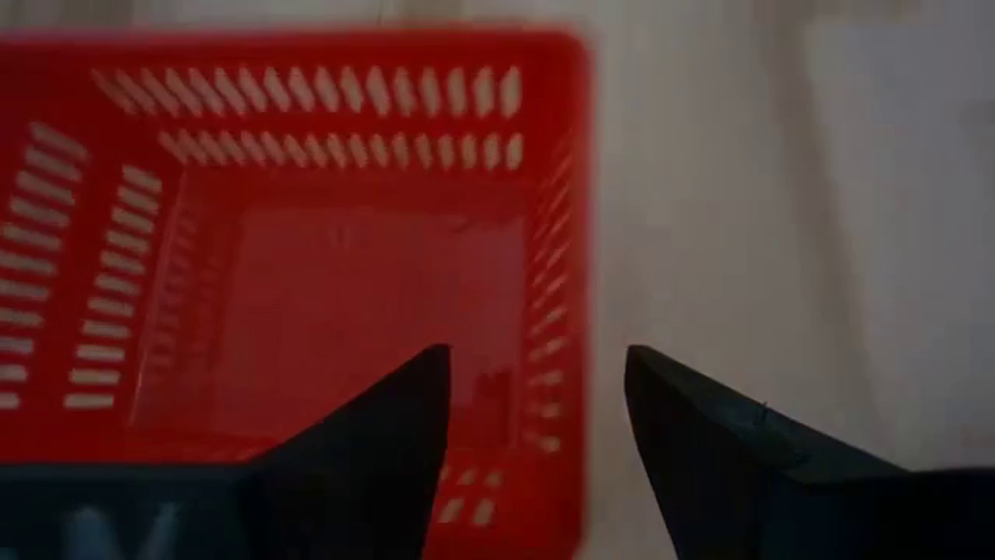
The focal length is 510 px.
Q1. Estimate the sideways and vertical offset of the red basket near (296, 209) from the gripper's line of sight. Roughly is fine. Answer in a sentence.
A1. The gripper is lined up with the red basket once it moves 9cm to the left and 2cm up.

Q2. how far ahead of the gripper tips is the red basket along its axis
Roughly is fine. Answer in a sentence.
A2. In the gripper's forward direction, the gap from the tips to the red basket measures 9cm.

